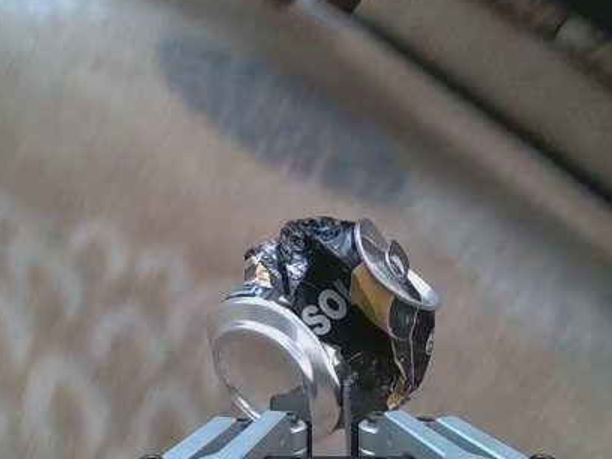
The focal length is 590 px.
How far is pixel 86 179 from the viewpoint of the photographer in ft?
1.312

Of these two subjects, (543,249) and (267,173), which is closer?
(267,173)

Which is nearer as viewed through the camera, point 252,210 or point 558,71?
point 252,210

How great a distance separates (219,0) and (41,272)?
0.897m

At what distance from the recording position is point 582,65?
1.521m

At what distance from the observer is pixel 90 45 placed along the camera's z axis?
23.57 inches

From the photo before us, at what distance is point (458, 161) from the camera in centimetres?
105.0

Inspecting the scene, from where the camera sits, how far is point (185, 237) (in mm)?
404

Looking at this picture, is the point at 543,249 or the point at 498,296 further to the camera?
the point at 543,249

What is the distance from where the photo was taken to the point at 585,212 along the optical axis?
4.417 ft

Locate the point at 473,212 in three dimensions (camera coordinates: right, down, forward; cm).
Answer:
(23.7, -2.4, 84.0)

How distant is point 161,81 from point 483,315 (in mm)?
404

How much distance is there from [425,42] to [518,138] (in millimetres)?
380

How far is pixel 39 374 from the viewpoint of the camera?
0.834 ft

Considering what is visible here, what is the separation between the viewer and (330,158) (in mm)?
704

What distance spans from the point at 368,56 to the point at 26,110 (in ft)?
3.801

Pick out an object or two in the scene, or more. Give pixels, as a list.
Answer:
- crushed silvery can (339, 309)

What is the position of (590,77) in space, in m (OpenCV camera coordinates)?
(0.720, -0.385, 1.520)
